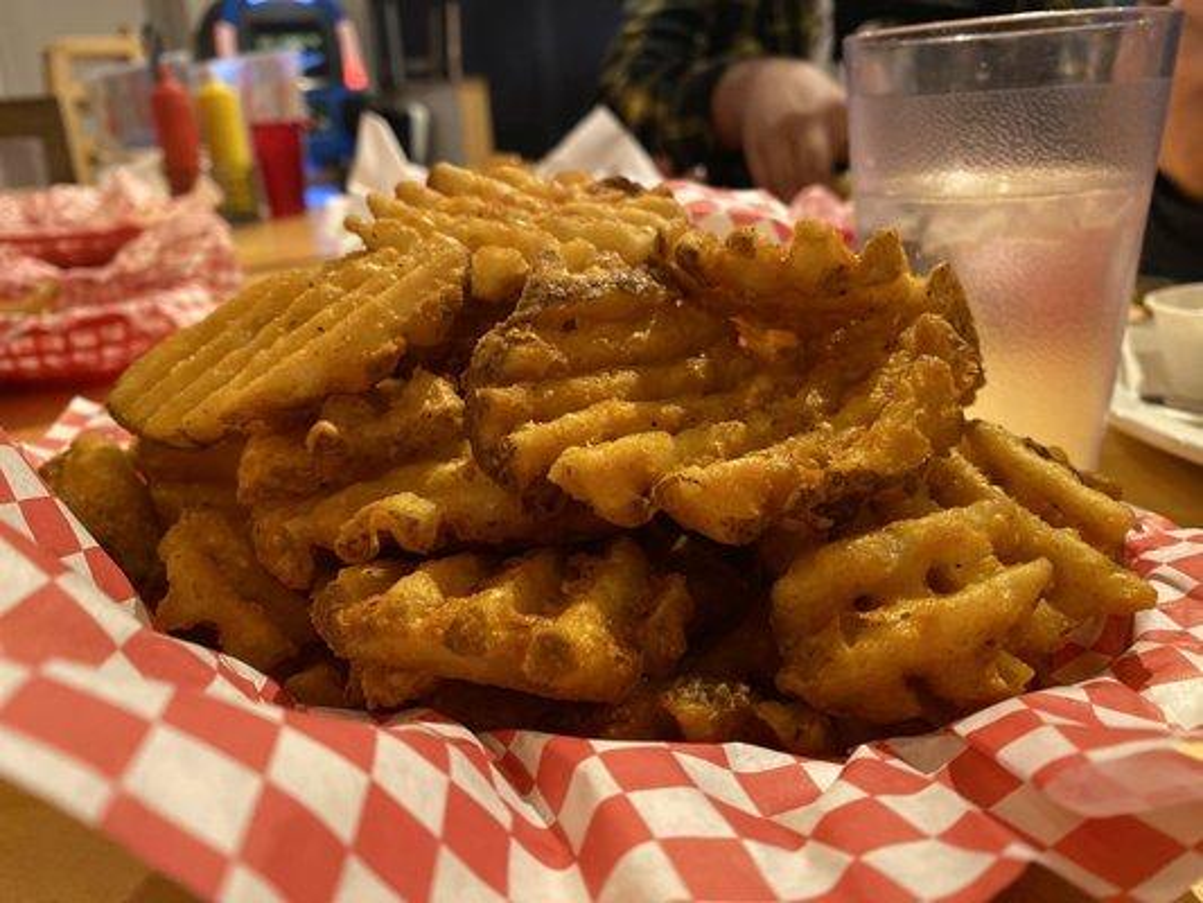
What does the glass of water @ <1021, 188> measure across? around 7.2cm
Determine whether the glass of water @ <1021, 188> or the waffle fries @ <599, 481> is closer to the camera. the waffle fries
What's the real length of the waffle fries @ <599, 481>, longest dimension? around 20.6cm
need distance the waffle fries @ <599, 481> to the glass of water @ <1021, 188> around 14.8cm
